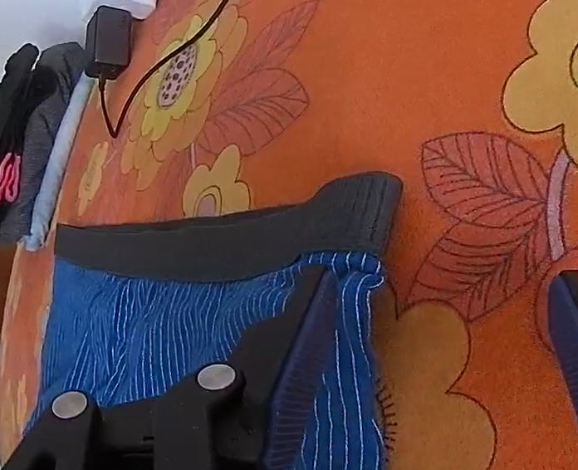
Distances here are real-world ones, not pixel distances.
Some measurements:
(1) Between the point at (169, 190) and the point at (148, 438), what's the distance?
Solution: ~24.2 cm
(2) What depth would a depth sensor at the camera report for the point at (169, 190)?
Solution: ~31.1 cm
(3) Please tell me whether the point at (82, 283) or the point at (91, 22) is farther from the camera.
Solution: The point at (91, 22)
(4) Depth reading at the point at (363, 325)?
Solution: ~15.1 cm
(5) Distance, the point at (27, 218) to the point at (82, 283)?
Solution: ~24.6 cm
